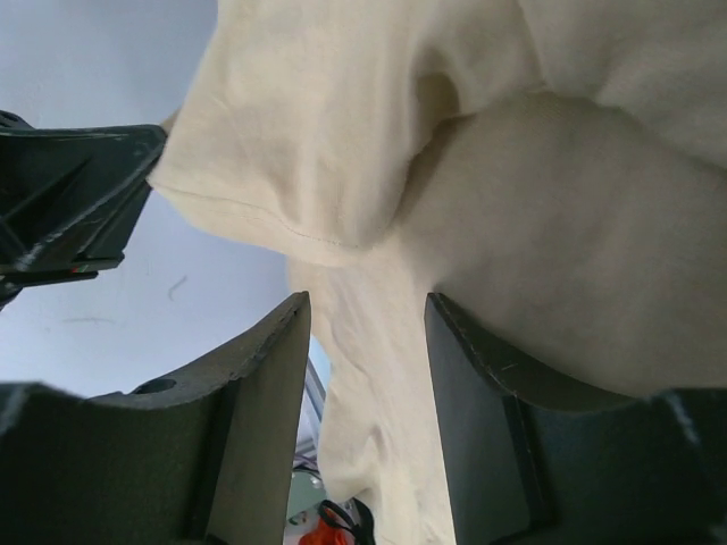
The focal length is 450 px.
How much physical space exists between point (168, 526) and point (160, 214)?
43.3cm

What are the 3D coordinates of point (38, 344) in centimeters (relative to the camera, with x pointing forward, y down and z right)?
(46.5, 7.4, -35.0)

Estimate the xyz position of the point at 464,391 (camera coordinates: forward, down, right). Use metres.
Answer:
(0.100, 0.026, 0.021)

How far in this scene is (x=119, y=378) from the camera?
53.3 cm

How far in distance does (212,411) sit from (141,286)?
18.31 inches

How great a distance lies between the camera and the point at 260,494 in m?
0.096

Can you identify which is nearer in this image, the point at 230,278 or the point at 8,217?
the point at 8,217

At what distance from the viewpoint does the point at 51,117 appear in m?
0.369

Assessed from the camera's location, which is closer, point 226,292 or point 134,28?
point 134,28

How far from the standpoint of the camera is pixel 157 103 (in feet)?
1.295

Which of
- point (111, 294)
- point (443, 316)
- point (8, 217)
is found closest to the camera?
point (443, 316)

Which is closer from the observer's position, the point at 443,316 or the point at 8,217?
the point at 443,316

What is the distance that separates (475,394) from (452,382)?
2.2cm

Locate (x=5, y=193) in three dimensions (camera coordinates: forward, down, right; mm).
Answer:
(203, -38, -168)

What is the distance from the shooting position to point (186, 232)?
46.2 centimetres

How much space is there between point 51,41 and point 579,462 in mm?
447

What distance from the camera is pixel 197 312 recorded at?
0.527 metres

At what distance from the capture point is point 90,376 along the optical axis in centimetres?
51.3

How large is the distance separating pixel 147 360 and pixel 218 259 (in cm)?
16.2

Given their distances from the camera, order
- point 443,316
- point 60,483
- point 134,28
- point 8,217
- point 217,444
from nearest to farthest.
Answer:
1. point 60,483
2. point 217,444
3. point 443,316
4. point 8,217
5. point 134,28

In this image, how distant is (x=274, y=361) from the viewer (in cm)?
10.5

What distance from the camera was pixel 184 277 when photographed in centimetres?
49.3

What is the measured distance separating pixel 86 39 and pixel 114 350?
0.324 metres
